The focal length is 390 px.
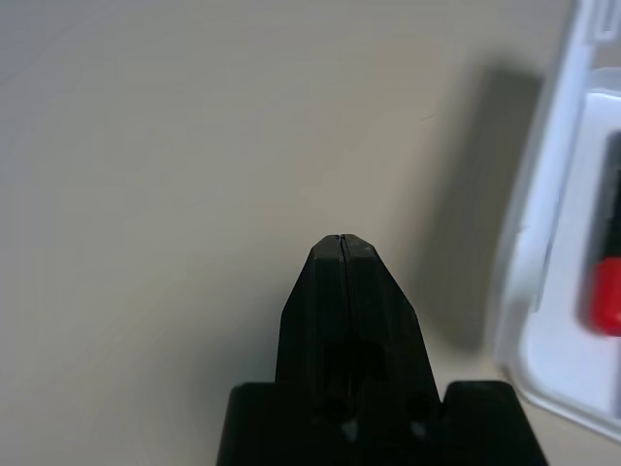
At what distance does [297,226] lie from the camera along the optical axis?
0.20m

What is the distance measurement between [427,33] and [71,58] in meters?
0.26

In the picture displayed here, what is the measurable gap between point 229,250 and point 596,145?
0.686 ft

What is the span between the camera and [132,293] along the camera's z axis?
193mm

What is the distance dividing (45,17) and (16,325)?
10.37 inches

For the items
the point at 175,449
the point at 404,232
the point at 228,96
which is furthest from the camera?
the point at 228,96

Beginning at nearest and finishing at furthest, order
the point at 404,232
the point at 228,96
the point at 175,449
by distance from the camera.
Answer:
the point at 175,449 → the point at 404,232 → the point at 228,96

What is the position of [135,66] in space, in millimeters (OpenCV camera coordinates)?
(-126, -122, 275)

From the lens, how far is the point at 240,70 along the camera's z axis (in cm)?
26.5

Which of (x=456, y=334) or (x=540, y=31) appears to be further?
(x=540, y=31)

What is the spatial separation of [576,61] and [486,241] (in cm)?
12.6

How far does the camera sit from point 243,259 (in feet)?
0.65

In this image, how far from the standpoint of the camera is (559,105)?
0.684ft

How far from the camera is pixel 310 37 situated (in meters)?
0.28

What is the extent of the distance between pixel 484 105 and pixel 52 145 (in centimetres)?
27.4

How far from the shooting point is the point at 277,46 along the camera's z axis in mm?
275

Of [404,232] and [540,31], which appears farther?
[540,31]

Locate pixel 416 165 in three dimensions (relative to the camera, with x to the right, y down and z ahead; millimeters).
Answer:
(60, -40, 217)

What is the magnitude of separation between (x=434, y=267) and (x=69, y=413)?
179 mm

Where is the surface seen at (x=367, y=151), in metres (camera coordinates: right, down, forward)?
(0.033, -0.049, 0.224)

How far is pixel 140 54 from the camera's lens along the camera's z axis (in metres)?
0.28

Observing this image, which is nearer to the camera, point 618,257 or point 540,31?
point 618,257

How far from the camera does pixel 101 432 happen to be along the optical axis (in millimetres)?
163
